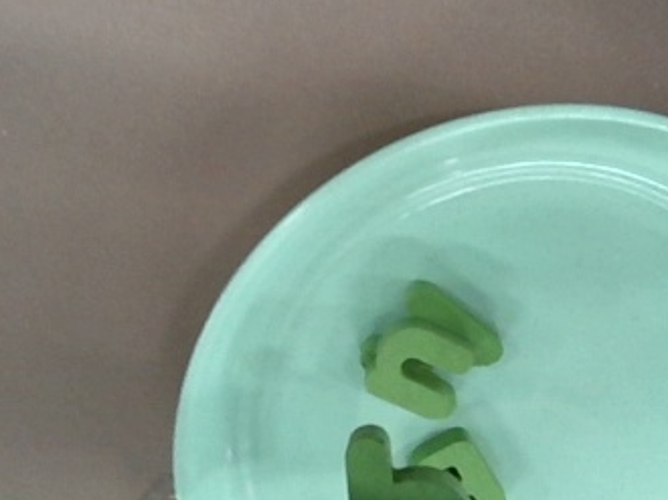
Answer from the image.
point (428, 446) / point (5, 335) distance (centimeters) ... 12.1
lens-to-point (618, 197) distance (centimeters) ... 20.1
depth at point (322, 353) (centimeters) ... 22.1
